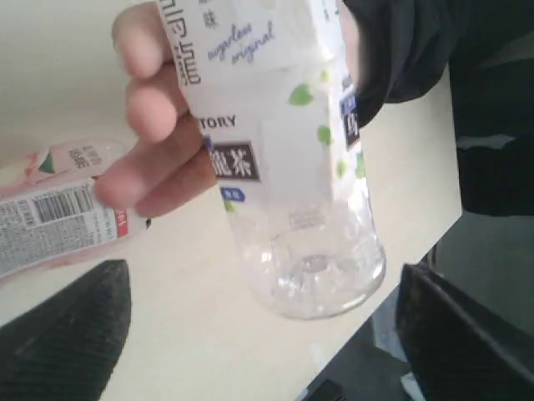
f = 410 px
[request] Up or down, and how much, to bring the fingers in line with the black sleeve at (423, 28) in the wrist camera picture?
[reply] 70 millimeters up
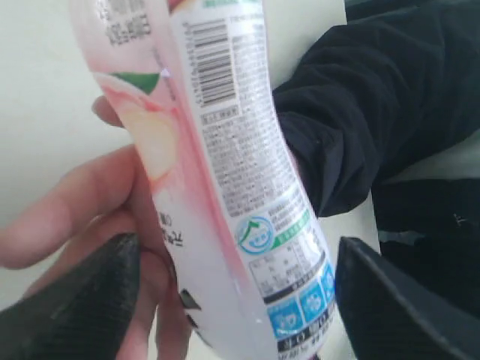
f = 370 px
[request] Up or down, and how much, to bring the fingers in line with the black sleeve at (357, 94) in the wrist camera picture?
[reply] 4 millimeters up
